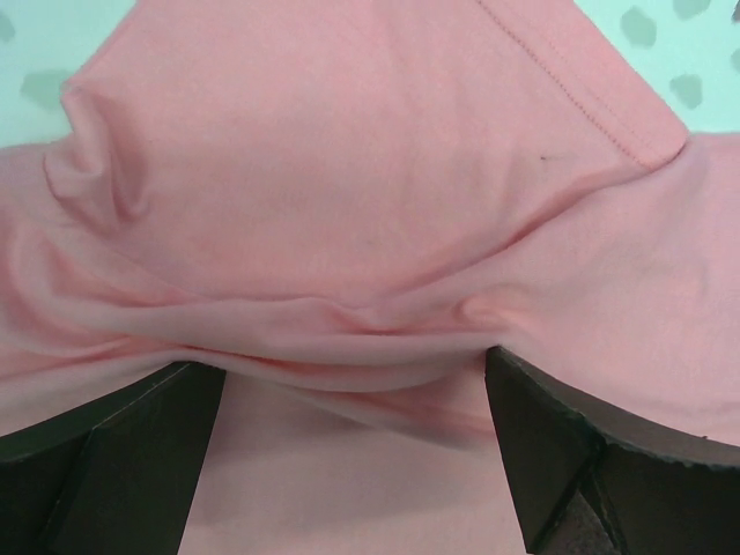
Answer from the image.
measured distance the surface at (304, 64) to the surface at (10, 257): 10.6 centimetres
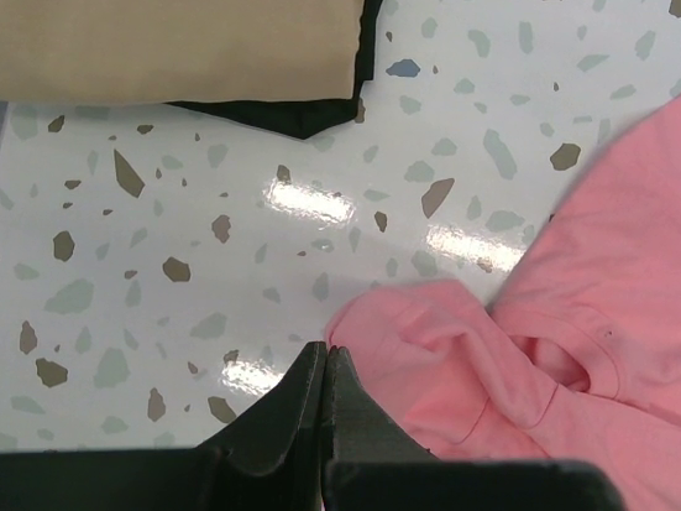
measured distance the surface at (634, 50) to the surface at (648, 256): 12.2 centimetres
